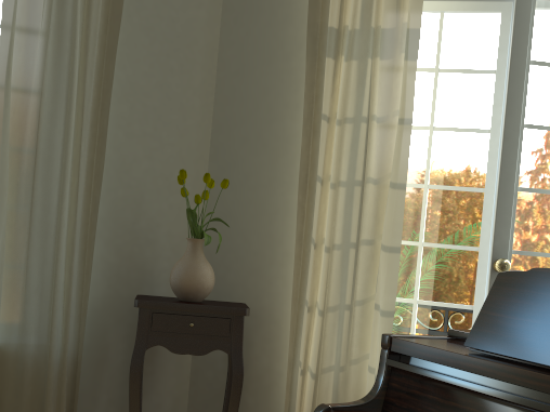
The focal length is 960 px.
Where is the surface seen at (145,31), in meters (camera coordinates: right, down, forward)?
(-0.62, -0.84, 4.70)

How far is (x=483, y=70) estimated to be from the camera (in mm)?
4737

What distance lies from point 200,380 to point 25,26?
1887 millimetres

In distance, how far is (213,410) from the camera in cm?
476

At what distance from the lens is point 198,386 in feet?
15.7

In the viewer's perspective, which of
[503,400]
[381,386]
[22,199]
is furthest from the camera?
[22,199]

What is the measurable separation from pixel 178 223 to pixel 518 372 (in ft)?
8.00

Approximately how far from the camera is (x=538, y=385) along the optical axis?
2.59m

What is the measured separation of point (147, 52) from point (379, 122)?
3.91ft

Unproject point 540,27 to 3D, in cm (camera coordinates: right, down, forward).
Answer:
(121, -81, 442)

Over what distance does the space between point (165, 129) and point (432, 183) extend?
135 centimetres

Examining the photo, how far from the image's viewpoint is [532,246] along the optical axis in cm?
440

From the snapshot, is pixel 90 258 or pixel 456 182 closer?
pixel 90 258

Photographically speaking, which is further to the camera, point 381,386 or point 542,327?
point 381,386

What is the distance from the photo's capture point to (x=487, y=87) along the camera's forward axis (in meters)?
4.73

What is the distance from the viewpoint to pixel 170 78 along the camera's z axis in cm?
476

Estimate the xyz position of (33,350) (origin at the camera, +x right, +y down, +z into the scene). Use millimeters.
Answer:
(-1091, 655, 4312)

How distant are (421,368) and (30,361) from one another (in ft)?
6.45

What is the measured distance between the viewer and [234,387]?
432 cm

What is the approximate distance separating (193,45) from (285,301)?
4.40 feet

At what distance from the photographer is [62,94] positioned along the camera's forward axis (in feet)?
14.2

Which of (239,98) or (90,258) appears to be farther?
(239,98)

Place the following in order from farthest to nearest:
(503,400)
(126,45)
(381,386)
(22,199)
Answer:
(126,45) > (22,199) > (381,386) > (503,400)
